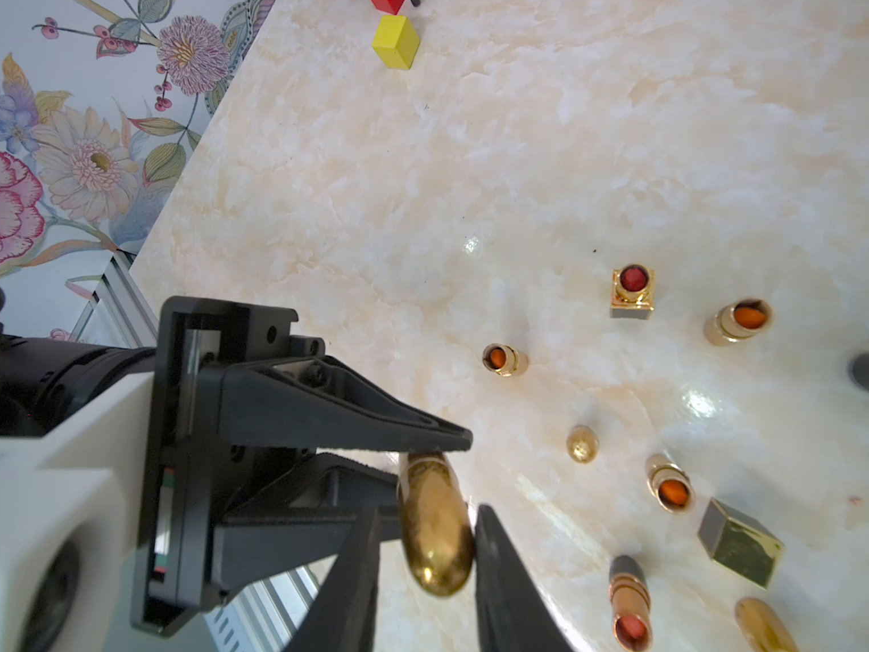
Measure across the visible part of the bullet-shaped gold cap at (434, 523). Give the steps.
True size ≈ 1.7 cm
Edges: (400, 527), (469, 520)
Size in pixels = √((469 − 400)² + (527 − 520)²) = 69 px
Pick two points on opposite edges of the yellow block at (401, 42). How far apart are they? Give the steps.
True size ≈ 4.0 cm
Edges: (376, 33), (417, 49)
Size in pixels = √((417 − 376)² + (49 − 33)²) = 44 px
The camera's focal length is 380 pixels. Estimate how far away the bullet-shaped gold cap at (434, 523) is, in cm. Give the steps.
Distance = focal length × true size / size in pixels = 380 × 1.7 / 69 = 9.4 cm
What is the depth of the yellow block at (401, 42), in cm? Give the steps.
Distance = focal length × true size / size in pixels = 380 × 4.0 / 44 = 34.5 cm
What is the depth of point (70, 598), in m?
0.063
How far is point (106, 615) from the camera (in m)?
0.075
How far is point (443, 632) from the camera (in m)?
0.274
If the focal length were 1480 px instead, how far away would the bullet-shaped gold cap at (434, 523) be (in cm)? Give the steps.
Distance = focal length × true size / size in pixels = 1480 × 1.7 / 69 = 36.5 cm
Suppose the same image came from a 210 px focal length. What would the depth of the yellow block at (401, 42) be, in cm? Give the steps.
Distance = focal length × true size / size in pixels = 210 × 4.0 / 44 = 19.1 cm
